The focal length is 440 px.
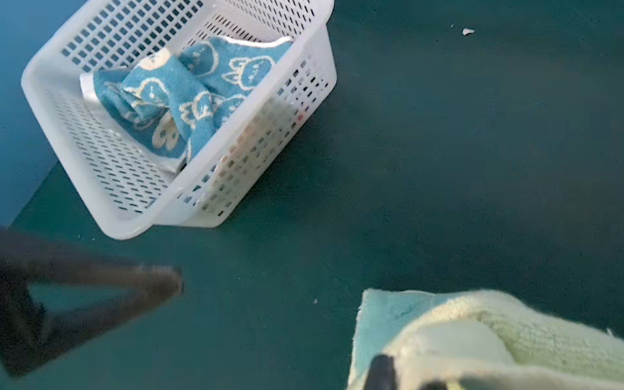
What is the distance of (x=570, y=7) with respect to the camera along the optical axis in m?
0.362

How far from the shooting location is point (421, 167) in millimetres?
381

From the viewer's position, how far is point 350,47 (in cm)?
48.0

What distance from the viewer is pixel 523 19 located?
0.383 metres

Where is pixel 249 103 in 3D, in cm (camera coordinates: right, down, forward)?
(-4.8, -7.1, 35.6)

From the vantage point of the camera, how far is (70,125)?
0.482m

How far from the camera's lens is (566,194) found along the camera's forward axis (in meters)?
0.311

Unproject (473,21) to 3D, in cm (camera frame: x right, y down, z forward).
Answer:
(16.5, -16.7, 41.1)

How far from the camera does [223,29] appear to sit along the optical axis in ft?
1.929

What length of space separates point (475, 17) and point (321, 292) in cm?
29.1

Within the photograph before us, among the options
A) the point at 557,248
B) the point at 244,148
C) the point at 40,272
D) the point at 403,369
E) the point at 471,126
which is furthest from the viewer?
the point at 244,148

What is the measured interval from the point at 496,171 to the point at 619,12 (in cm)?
18.0

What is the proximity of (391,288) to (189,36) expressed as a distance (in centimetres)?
43.3

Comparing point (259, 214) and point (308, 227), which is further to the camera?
point (259, 214)

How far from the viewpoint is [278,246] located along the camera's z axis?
16.71 inches

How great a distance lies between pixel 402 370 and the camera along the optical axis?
88 mm

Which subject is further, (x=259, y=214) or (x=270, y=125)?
(x=259, y=214)

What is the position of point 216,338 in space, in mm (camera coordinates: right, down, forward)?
(-78, 112, 421)

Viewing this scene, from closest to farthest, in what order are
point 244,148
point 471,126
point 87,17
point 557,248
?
point 557,248, point 471,126, point 244,148, point 87,17

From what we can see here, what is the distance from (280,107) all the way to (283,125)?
26 millimetres

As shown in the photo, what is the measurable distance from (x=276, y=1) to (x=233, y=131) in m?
0.185

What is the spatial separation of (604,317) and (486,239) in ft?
0.301

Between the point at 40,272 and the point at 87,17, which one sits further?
the point at 87,17
